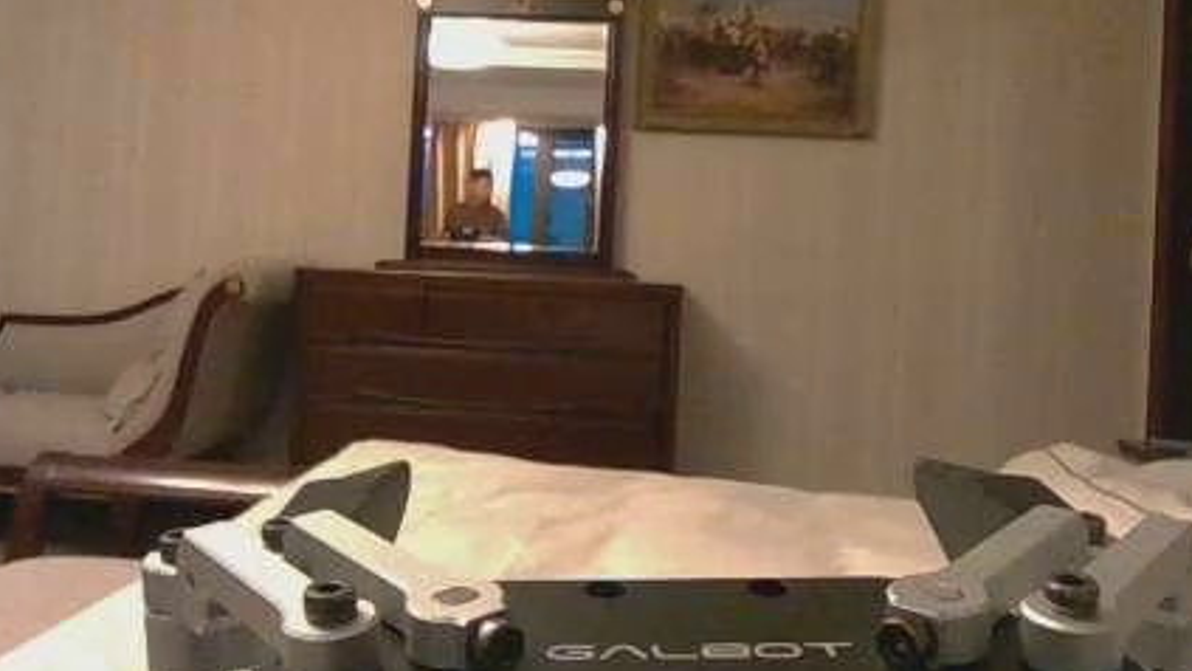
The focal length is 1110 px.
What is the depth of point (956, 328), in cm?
357.9
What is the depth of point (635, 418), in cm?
317.2
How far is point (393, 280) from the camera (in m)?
3.211
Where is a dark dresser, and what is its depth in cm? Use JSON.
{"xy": [503, 362], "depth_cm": 318.9}
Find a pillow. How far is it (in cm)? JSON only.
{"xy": [139, 376], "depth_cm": 316.9}
